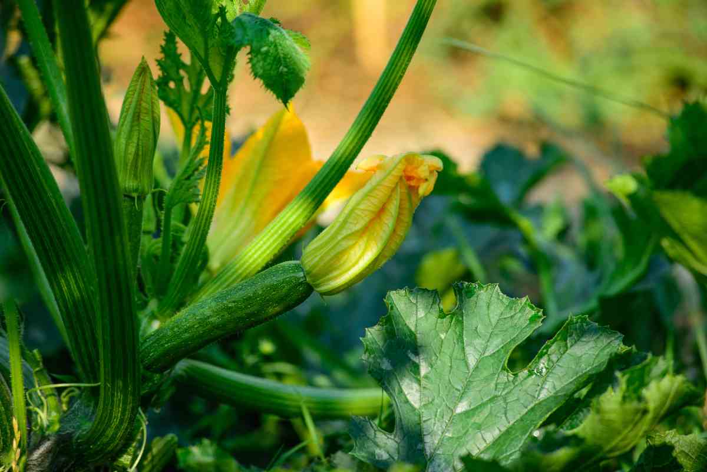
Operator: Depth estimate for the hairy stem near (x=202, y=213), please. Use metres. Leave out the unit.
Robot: 0.590
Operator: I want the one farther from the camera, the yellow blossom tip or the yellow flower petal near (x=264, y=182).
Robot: yellow flower petal
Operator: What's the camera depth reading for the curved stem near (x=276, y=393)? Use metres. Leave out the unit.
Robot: 0.675
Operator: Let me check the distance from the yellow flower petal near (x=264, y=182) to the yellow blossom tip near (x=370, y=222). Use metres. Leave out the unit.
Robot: 0.118
